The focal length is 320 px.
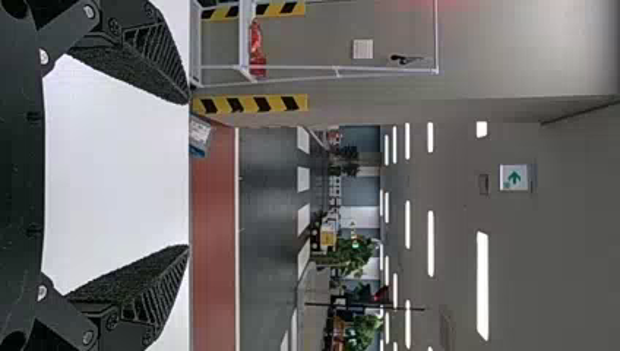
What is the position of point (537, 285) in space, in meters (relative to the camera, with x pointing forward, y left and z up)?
(2.723, -1.974, -0.972)

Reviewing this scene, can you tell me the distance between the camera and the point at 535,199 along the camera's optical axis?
273.5 centimetres

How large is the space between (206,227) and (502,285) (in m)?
3.083

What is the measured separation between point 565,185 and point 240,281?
9.580 ft

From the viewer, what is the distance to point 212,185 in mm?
2522

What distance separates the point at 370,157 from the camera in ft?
42.578

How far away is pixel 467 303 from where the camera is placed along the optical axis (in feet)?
14.242

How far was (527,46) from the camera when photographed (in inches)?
74.50

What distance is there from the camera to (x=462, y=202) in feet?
14.790

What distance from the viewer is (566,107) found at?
208.0cm

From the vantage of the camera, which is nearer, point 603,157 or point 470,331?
point 603,157

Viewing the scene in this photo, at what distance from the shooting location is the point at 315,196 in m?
10.001

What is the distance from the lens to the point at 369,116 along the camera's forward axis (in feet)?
7.955

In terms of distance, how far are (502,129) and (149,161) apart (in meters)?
3.700

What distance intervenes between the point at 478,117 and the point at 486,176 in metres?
1.536

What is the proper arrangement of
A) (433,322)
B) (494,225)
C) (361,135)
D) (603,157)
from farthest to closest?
1. (361,135)
2. (433,322)
3. (494,225)
4. (603,157)

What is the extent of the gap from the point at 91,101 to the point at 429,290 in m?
6.948

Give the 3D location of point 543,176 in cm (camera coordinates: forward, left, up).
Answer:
(262.5, -195.0, -1.8)

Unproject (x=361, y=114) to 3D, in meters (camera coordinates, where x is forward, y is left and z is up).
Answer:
(2.340, -0.382, 0.438)

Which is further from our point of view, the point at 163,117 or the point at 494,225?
the point at 494,225

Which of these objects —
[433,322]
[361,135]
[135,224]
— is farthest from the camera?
[361,135]

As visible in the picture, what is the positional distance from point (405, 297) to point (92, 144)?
9.541 m

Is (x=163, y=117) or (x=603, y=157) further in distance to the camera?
(x=603, y=157)
